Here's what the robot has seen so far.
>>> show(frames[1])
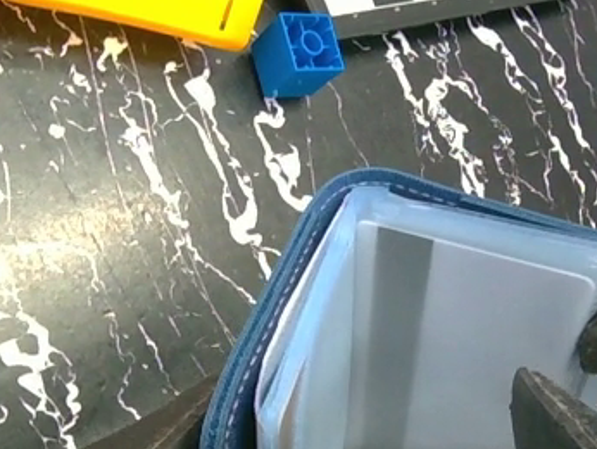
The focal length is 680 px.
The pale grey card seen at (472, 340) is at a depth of sixteen centimetres.
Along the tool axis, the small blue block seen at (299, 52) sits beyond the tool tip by twenty-five centimetres.
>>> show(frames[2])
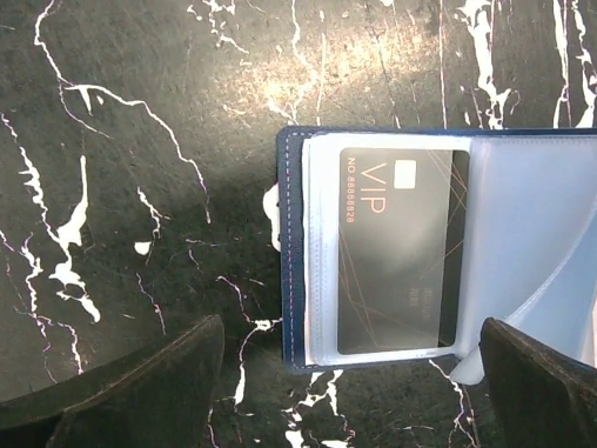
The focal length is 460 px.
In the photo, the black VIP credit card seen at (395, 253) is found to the right of the gripper.
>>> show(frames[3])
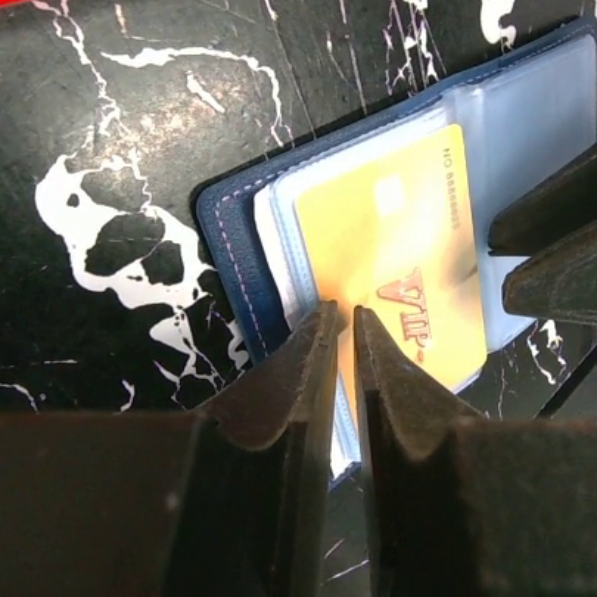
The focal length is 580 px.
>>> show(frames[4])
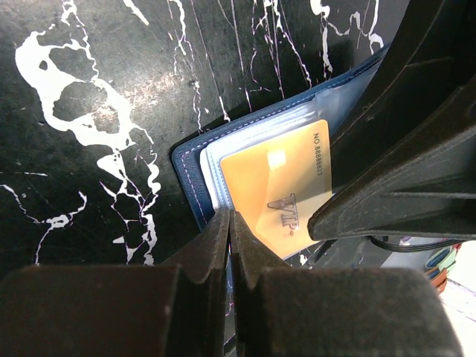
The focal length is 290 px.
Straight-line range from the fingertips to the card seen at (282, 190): three centimetres.
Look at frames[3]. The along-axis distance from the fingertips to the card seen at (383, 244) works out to two centimetres.
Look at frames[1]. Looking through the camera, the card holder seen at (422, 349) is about sixteen centimetres away.
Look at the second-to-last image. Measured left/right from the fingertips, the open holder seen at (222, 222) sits three centimetres to the left.
